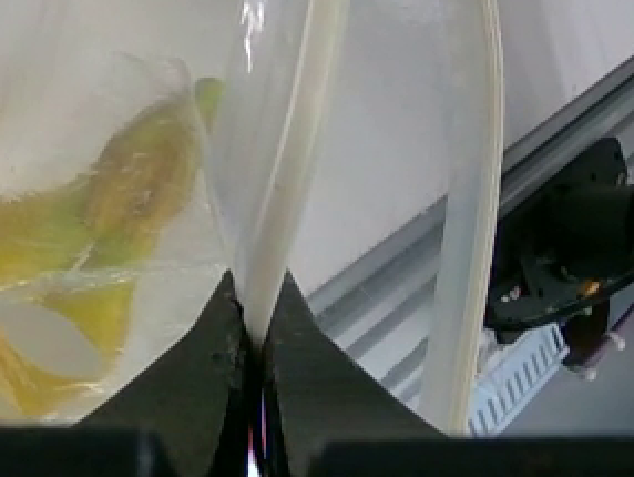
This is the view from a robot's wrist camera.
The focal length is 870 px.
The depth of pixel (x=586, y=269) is fifty-seven centimetres.
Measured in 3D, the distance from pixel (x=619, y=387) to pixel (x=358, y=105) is thirty-four centimetres.
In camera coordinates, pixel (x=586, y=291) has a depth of fifty-eight centimetres.
